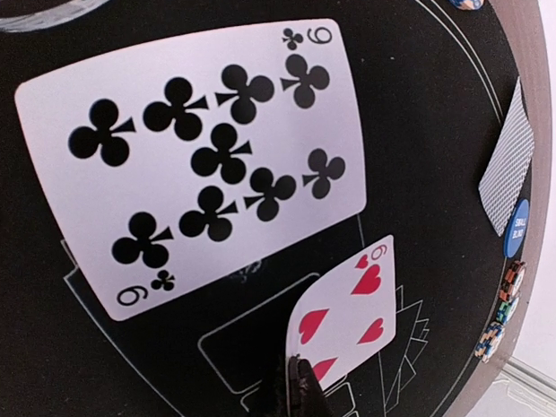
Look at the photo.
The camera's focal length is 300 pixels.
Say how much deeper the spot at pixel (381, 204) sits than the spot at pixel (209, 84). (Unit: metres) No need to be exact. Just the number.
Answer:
0.04
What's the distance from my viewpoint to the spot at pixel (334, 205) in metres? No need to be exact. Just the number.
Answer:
0.09
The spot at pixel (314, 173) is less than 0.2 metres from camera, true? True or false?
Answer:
True
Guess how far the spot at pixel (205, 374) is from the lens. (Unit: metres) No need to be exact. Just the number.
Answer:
0.09
